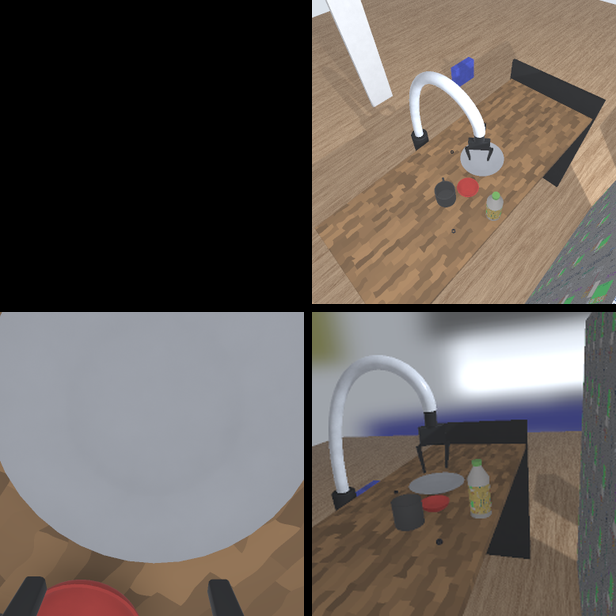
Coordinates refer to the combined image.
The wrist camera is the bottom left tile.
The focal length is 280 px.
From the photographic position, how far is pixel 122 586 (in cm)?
24.7

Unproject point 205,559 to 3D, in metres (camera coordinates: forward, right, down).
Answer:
(0.240, 0.045, 0.080)

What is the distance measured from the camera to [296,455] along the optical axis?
0.194 metres

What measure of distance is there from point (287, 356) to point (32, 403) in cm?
16.8

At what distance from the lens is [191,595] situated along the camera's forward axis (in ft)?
0.822

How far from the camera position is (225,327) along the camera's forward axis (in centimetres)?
18.1

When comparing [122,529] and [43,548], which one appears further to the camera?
[43,548]

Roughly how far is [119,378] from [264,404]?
10.0 cm

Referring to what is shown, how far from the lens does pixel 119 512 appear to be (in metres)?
0.215

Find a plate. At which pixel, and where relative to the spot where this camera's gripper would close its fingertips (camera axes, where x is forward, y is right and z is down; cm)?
(157, 423), offset (7.2, 1.5, -8.5)

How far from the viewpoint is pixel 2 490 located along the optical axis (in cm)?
22.0

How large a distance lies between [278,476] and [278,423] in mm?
37

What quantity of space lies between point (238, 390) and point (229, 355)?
24mm

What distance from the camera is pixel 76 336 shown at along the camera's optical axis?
0.181 meters

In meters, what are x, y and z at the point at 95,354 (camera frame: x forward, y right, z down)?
(0.188, -0.038, -0.073)

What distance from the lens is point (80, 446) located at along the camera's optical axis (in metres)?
0.206
